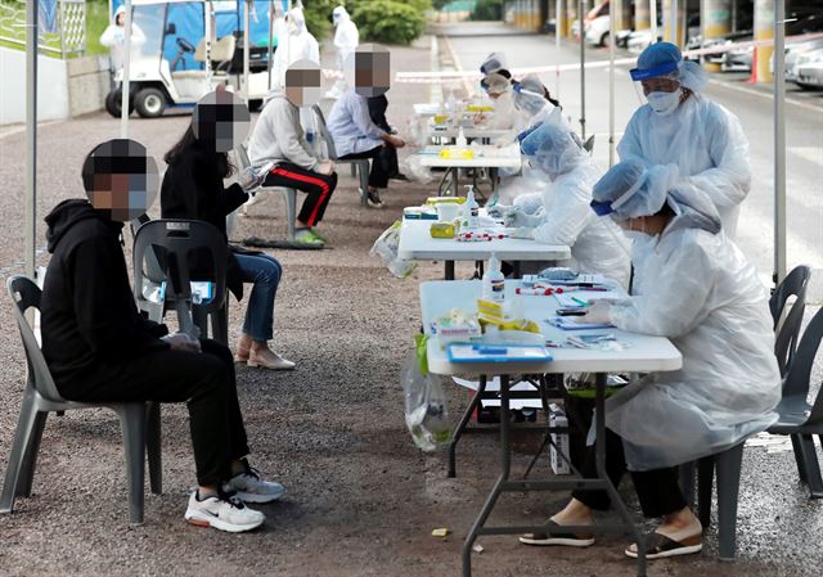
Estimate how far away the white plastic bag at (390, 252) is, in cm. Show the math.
Edges: (380, 235), (414, 269)
Physical size: about 27.5 cm
Size in the image = sqrt((414 - 380)^2 + (269 - 235)^2) = 48 px
Focal length: about 1430 px
Depth = focal length * physical size / size in the image = 1430 * 27.5 / 48 = 819.3 cm
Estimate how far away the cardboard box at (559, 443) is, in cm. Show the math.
Edges: (554, 403), (558, 475)
Physical size: about 30.4 cm
Size in the image = sqrt((558 - 554)^2 + (475 - 403)^2) = 72 px
Depth = focal length * physical size / size in the image = 1430 * 30.4 / 72 = 603.8 cm
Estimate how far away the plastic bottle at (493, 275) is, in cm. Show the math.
Edges: (493, 253), (493, 301)
Physical size: about 18.1 cm
Size in the image = 301 - 253 = 48 px
Depth = focal length * physical size / size in the image = 1430 * 18.1 / 48 = 539.2 cm
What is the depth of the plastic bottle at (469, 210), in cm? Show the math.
Edges: (470, 185), (468, 230)
Physical size: about 24.4 cm
Size in the image = sqrt((470 - 468)^2 + (230 - 185)^2) = 45 px
Depth = focal length * physical size / size in the image = 1430 * 24.4 / 45 = 775.4 cm
